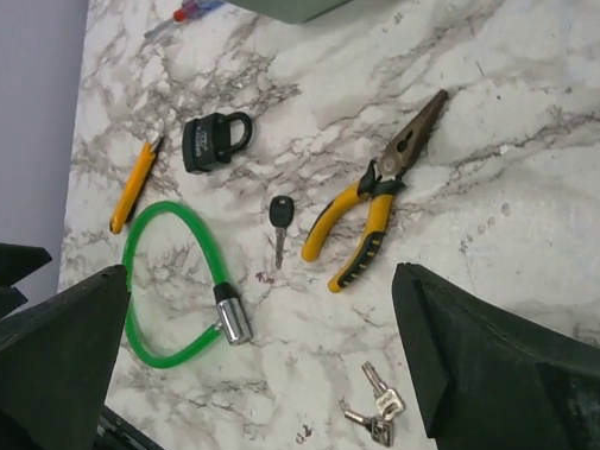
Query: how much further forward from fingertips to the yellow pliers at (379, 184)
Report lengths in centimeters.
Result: about 14.5 cm
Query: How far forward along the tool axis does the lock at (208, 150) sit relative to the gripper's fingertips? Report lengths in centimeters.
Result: about 26.5 cm
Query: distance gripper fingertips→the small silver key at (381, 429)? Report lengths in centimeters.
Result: about 22.9 cm
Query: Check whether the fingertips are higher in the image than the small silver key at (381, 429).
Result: yes
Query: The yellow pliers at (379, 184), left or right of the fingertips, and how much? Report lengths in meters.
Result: right: 0.075 m
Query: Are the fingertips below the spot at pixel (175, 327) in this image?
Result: no
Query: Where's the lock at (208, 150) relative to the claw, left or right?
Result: left
